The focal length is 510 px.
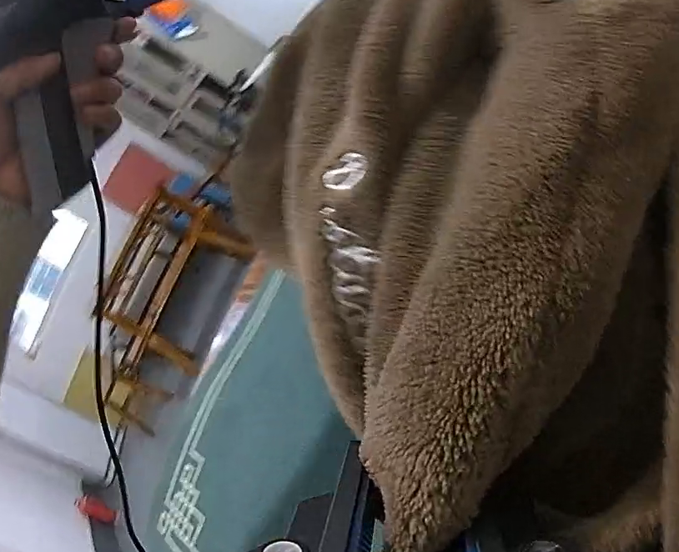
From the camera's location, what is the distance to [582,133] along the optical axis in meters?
0.072

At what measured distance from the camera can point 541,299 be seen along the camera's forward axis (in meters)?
0.071

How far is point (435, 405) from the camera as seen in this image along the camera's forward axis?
2.97 inches

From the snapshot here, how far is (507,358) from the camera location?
0.236 ft

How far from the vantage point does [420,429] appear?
0.076 meters

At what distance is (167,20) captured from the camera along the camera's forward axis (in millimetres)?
3139

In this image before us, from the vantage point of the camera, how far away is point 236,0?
306.6 cm
